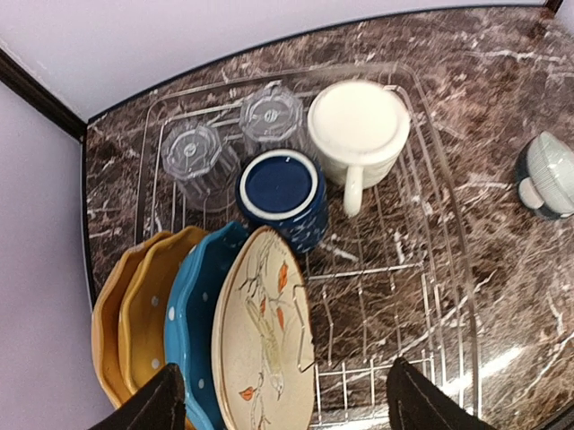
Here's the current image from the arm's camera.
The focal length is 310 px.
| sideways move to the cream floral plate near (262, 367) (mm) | 16 to the left |
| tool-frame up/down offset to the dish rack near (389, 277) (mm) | 118 down |
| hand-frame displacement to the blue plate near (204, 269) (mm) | 53 to the left; 26 down; 104 forward |
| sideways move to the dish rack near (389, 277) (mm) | 126 to the right |
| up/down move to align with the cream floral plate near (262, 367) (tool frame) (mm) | 107 down |
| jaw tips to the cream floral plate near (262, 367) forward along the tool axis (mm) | 88 |
